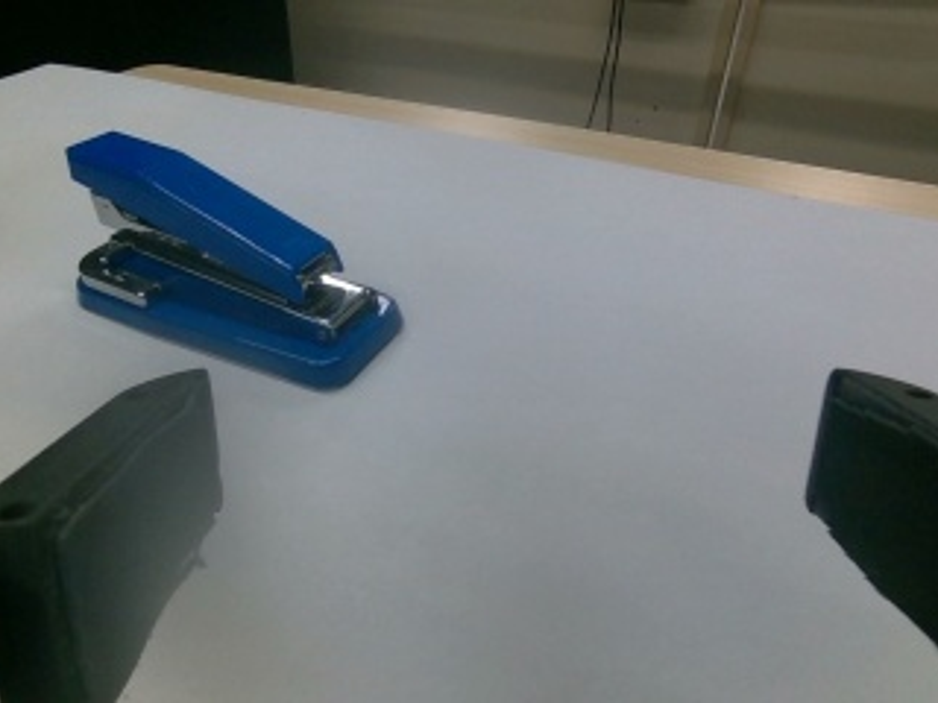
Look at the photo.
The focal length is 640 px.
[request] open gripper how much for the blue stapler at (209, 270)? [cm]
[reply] 5.8
